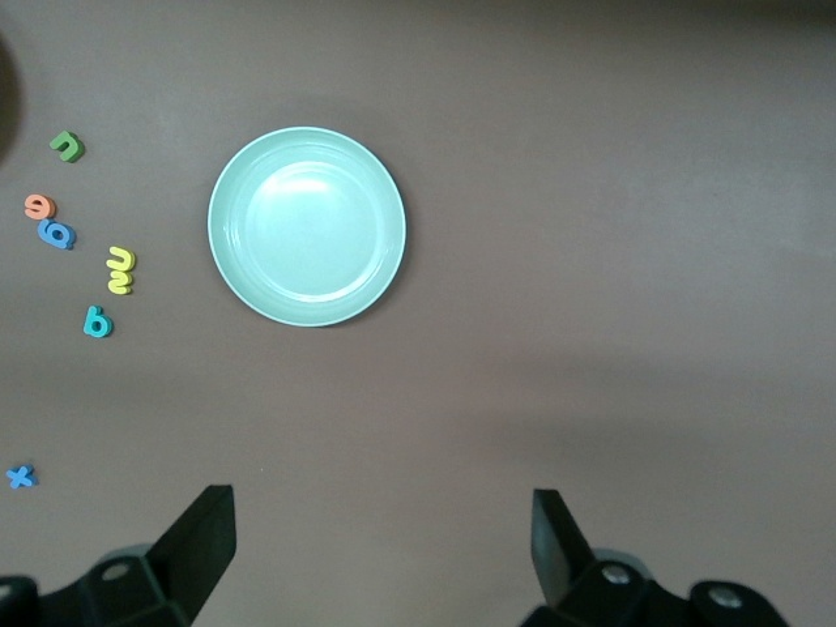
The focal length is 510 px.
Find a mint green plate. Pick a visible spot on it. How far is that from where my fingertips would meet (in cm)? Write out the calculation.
Where the fingertips would meet: pixel (388, 499), depth ≈ 16.4 cm
Mint green plate: pixel (306, 208), depth ≈ 52.4 cm
Forward = object depth - fingertip depth = 52.4 - 16.4 = 36.0 cm
Right of the fingertips ≈ -10.9 cm
Down from the fingertips ≈ -17.1 cm
Distance = sqrt(forward^2 + right^2 + down^2) = sqrt(36.0^2 + (-10.9)^2 + (-17.1)^2) = 41.3 cm
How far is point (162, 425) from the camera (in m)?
0.567
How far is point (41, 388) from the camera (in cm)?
55.9
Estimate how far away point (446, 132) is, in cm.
51.9
